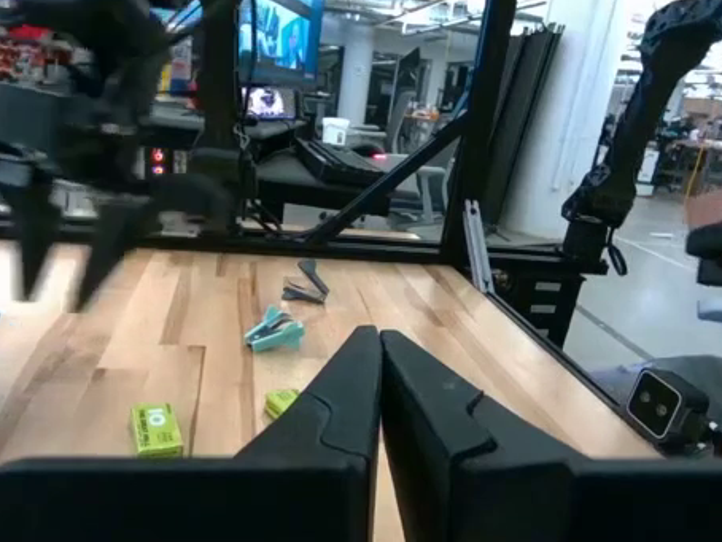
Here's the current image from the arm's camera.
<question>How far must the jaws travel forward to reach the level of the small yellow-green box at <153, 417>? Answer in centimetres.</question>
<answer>21 centimetres</answer>
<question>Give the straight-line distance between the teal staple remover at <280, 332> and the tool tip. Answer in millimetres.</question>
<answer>413 millimetres</answer>
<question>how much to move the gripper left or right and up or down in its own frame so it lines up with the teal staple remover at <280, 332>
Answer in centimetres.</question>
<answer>Left: 6 centimetres / down: 19 centimetres</answer>
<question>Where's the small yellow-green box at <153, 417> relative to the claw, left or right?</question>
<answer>Left</answer>
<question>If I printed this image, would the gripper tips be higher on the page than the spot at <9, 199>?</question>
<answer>No</answer>
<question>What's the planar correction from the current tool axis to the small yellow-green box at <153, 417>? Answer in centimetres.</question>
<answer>Left: 14 centimetres / down: 17 centimetres</answer>
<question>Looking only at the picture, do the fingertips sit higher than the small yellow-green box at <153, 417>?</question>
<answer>Yes</answer>
